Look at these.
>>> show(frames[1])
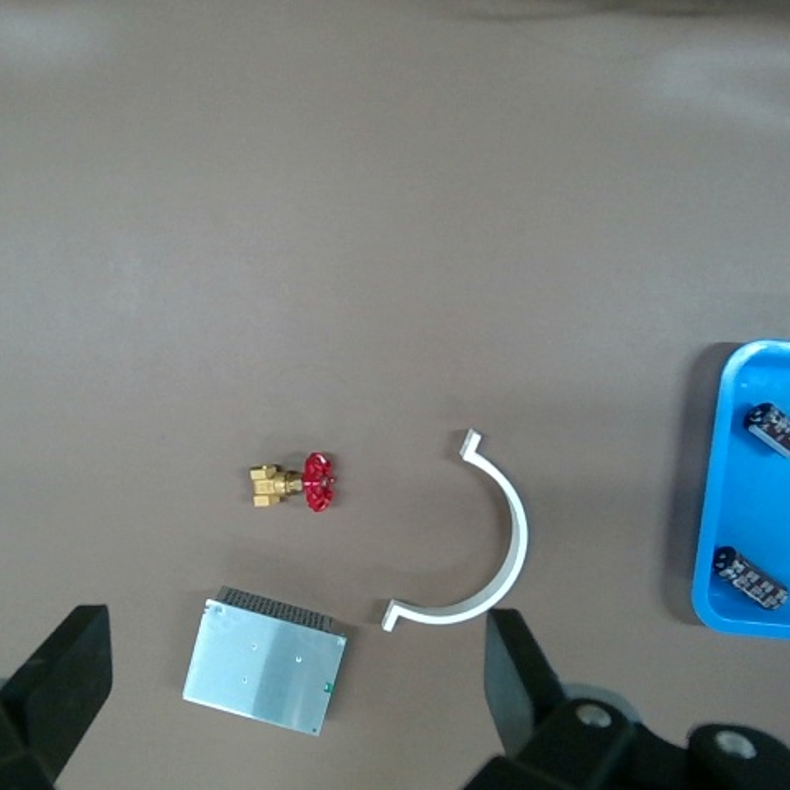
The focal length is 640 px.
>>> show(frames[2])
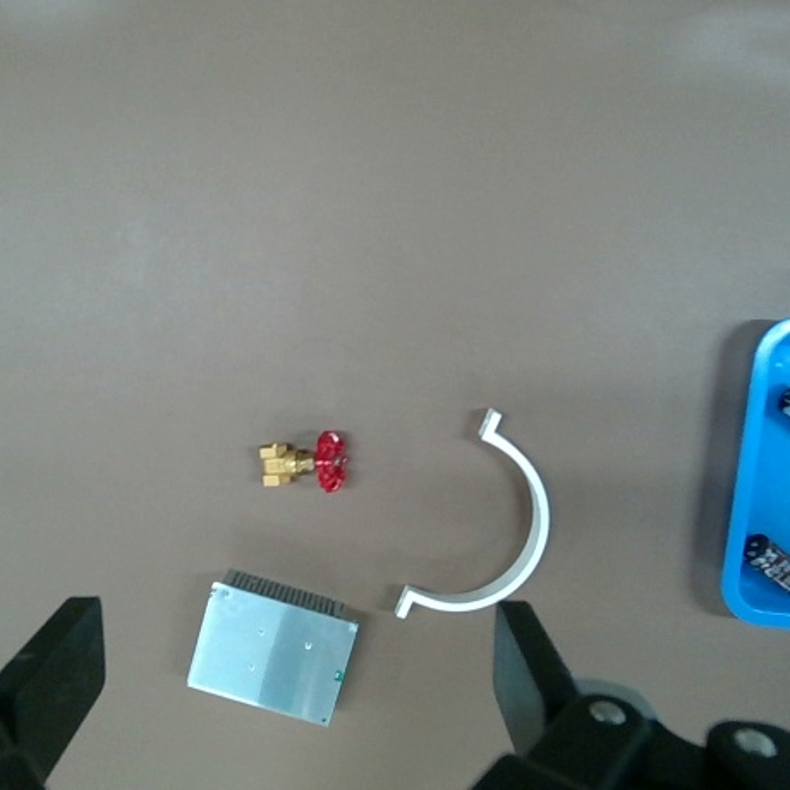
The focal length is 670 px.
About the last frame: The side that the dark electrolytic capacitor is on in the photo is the right.
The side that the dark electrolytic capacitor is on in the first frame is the right.
